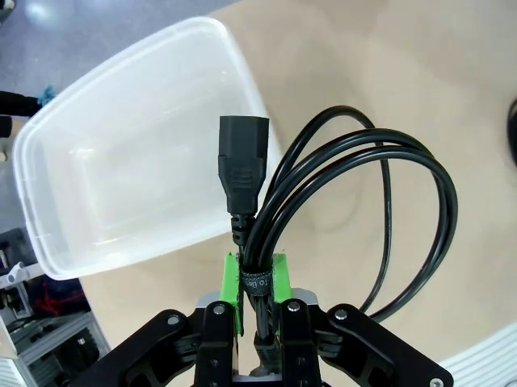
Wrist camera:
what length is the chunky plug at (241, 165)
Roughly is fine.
0.06 metres
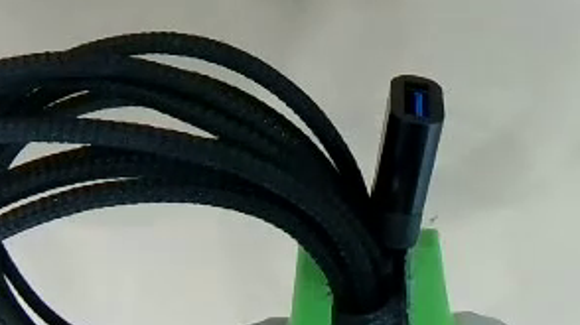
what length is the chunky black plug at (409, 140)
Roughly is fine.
0.03 metres
